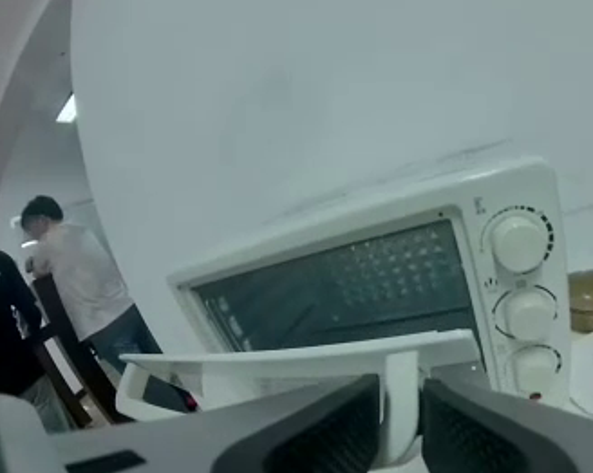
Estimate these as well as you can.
Please tell me the depth of the spot at pixel [246, 141] as seen from the camera.
A: 13.5 in B: 21.9 in
Answer:
B
Tell me the distance from the camera to the spot at pixel [338, 168].
A: 68.7 in B: 29.3 in C: 19.1 in D: 44.8 in
Answer:
C
What's the range from the camera to the spot at pixel [248, 18]?
A: 37.5 in B: 19.4 in
Answer:
B
Please compare the spot at pixel [183, 327] and the spot at pixel [326, 82] and say which is nearer to the camera.
A: the spot at pixel [326, 82] B: the spot at pixel [183, 327]
Answer:
A
depth of the spot at pixel [527, 203]
A: 2.6 in B: 5.4 in
Answer:
B
Is the camera more than 20 in away from the spot at pixel [326, 253]?
A: No B: Yes
Answer:
A
Estimate, in the real 3D scene, the distance from the spot at pixel [248, 18] to the spot at pixel [326, 82].
A: 18.6 in B: 8.8 in
Answer:
B
Could you tell me how far apart the spot at pixel [338, 168] and the spot at pixel [326, 253] really are?
A: 2.4 in B: 3.9 in C: 10.7 in D: 6.5 in
Answer:
C
